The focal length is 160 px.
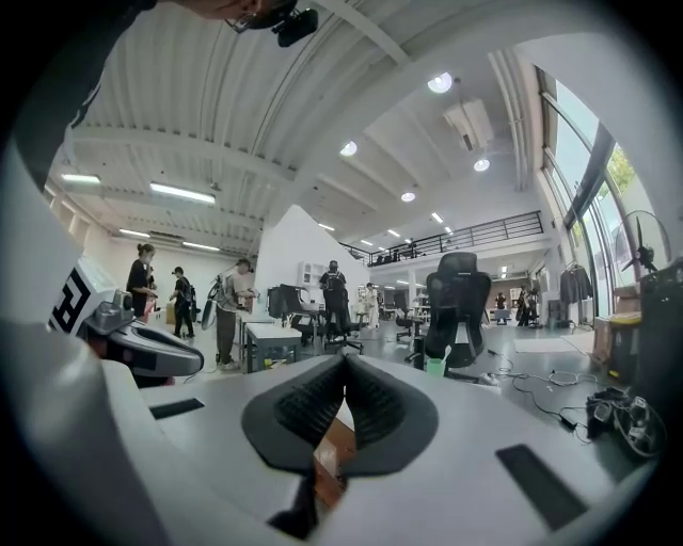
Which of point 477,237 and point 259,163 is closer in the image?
point 259,163

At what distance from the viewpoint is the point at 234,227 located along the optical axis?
3921 mm

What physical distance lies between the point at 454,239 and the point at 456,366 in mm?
6308

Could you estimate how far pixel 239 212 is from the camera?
3226mm

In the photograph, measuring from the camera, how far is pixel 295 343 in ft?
4.800

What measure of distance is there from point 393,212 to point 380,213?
2.296 ft

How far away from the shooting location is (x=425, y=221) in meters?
6.718

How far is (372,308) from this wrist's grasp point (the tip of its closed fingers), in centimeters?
546.5

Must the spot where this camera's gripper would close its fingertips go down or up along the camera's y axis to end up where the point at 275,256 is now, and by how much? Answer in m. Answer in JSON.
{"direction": "up", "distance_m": 0.530}

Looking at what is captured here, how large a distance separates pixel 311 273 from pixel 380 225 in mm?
4821

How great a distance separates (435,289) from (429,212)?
6.706m

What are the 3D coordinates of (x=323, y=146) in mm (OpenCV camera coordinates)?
(-269, -1515, 1588)

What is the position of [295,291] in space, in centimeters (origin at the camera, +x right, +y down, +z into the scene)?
(-78.7, 23.7, 238.9)

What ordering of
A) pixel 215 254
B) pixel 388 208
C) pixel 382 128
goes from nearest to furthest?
pixel 382 128
pixel 215 254
pixel 388 208

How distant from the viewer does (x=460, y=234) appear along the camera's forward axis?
5.555 meters

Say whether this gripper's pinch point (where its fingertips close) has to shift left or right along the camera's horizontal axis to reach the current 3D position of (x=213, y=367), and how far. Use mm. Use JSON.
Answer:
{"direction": "left", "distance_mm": 2099}

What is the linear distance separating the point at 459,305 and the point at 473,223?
246.89 inches

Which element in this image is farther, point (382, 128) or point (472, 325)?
point (382, 128)

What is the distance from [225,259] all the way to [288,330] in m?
4.892

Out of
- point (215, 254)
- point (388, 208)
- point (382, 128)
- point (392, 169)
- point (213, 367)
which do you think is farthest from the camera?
point (388, 208)

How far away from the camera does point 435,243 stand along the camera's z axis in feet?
20.946

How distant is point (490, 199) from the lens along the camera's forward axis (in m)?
4.624

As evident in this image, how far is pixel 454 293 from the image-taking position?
1117mm

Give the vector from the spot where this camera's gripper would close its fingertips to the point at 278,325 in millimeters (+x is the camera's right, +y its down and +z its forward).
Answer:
(-809, 536, 1684)

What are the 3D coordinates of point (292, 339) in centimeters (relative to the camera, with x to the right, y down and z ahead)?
(-51.7, 61.0, 145.2)

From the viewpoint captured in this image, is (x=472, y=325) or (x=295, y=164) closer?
(x=472, y=325)

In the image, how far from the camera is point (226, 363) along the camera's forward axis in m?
2.149
